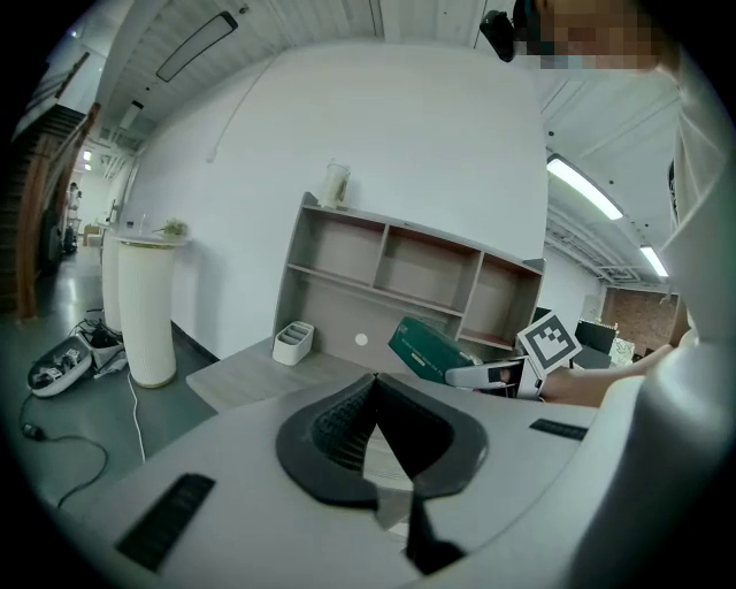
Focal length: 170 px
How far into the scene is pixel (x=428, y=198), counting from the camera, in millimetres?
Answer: 619 millimetres
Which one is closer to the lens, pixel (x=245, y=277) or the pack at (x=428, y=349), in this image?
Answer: The pack at (x=428, y=349)
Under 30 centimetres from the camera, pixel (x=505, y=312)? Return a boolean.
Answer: False
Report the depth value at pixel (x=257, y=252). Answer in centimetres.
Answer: 74.8 centimetres
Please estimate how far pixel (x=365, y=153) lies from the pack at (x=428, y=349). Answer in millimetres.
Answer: 796 millimetres
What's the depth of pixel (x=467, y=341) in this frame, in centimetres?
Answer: 62.6 centimetres
